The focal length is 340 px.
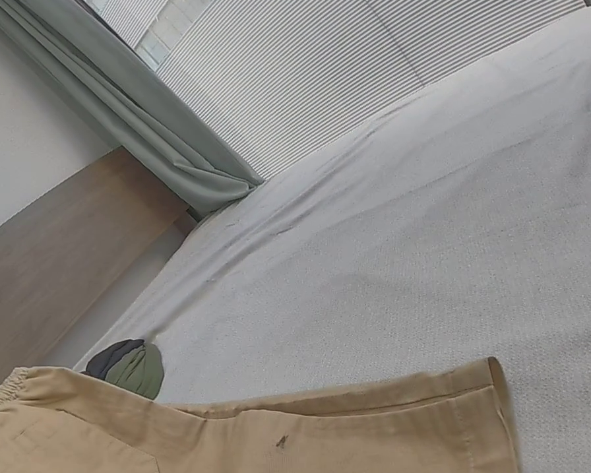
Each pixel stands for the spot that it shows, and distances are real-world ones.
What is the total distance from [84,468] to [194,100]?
4.309 ft

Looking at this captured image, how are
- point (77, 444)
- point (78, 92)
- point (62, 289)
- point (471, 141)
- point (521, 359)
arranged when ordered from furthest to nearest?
point (78, 92) → point (62, 289) → point (471, 141) → point (77, 444) → point (521, 359)

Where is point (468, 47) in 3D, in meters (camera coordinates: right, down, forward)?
(0.525, -0.574, 0.968)

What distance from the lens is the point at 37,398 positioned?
9.92 inches

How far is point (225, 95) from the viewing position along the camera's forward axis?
4.092 feet

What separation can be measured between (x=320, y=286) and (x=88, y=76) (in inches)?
49.77

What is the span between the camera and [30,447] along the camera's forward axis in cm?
20.2

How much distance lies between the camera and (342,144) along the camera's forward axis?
3.137ft

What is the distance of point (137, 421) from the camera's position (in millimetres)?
257

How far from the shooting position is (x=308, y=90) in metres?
1.169

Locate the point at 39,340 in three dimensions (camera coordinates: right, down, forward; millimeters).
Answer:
(-717, 266, 756)

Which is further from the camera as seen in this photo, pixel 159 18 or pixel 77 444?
pixel 159 18

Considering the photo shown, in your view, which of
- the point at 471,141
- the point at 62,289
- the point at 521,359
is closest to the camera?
the point at 521,359

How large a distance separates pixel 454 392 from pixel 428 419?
0.062 feet

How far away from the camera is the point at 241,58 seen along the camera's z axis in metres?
1.168

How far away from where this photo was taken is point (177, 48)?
1.194 meters

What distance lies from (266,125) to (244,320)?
3.267ft

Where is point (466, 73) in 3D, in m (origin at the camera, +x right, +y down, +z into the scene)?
(0.419, -0.404, 0.806)

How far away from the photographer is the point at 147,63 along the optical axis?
48.65 inches

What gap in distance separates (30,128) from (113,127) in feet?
1.071

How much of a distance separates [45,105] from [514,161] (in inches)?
60.16

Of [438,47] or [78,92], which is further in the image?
[78,92]
